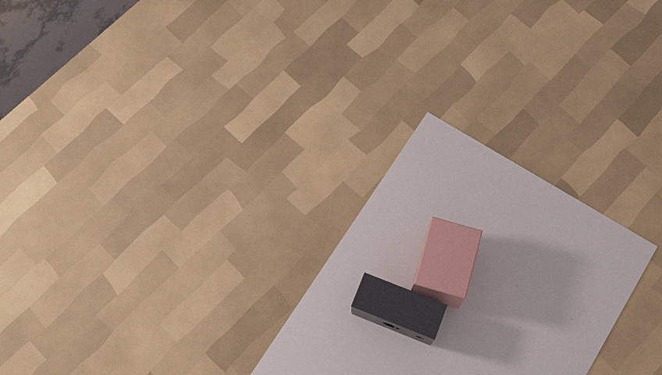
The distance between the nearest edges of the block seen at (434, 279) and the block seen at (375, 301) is 0.5 centimeters.
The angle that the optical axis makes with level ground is 72 degrees.
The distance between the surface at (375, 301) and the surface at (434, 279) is 5.9 centimeters.
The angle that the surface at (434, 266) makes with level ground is 0 degrees.
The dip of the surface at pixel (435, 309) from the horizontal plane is 0 degrees.
